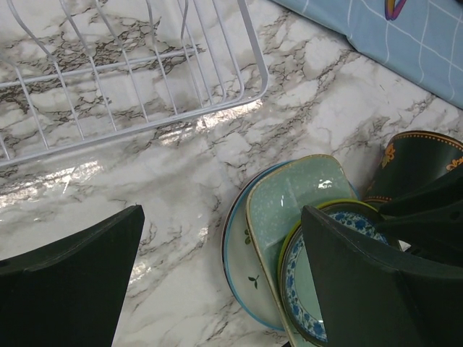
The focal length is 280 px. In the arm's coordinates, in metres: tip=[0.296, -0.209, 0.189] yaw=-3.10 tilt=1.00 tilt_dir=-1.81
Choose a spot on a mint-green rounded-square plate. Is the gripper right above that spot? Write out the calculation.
Mint-green rounded-square plate: pixel (314, 180)
Where the gripper would land: (164, 204)
Gap right in the image: about 0.157 m
Gap up in the image: about 0.026 m
Image right, in the arm's axes = (cos(yaw), sin(yaw)) = (cos(-3.10), sin(-3.10)) = (-0.999, -0.042)
Image up, in the arm's axes = (-sin(yaw), cos(yaw)) = (0.042, -0.999)
Move = gap right * image right + gap up * image up = 0.157 * (-0.999, -0.042) + 0.026 * (0.042, -0.999) = (-0.156, -0.033) m
Target = tip + move = (0.296, -0.209) + (-0.156, -0.033) = (0.140, -0.242) m
Distance to move = sqrt((-0.156)^2 + (-0.033)^2) = 0.159 m
Lined up (within 0.02 m)? 0.159 >= 0.02, so no
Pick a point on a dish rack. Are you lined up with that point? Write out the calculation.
Dish rack: pixel (105, 70)
Where the gripper would land: (164, 204)
Gap right in the image: about -0.063 m
Gap up in the image: about 0.137 m
Image right, in the arm's axes = (cos(yaw), sin(yaw)) = (cos(-3.10), sin(-3.10)) = (-0.999, -0.042)
Image up, in the arm's axes = (-sin(yaw), cos(yaw)) = (0.042, -0.999)
Move = gap right * image right + gap up * image up = -0.063 * (-0.999, -0.042) + 0.137 * (0.042, -0.999) = (0.069, -0.134) m
Target = tip + move = (0.296, -0.209) + (0.069, -0.134) = (0.365, -0.343) m
Distance to move = sqrt(0.069^2 + (-0.134)^2) = 0.151 m
Lined up (within 0.02 m)? 0.151 >= 0.02, so no
